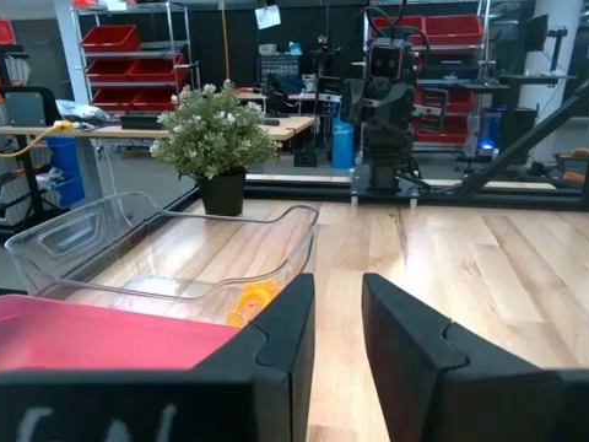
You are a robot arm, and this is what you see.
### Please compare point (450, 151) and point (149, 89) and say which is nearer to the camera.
point (450, 151)

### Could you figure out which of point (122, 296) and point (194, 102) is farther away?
point (194, 102)

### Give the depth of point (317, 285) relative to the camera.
approx. 478 millimetres

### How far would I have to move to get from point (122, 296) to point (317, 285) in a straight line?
approx. 226 millimetres

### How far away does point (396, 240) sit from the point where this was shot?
approx. 599 millimetres

